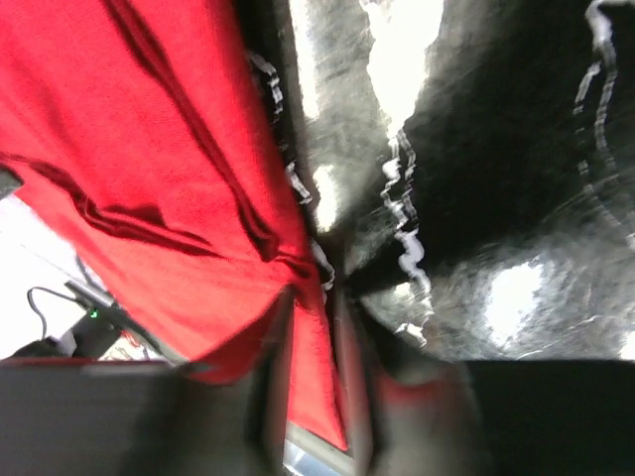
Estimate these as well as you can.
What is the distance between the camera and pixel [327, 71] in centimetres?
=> 8.6 cm
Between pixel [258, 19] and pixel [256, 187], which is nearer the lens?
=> Pixel [258, 19]
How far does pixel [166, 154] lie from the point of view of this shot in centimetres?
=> 12.6 cm
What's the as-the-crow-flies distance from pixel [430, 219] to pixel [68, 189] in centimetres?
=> 18.8 cm
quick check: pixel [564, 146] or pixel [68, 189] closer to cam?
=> Pixel [564, 146]
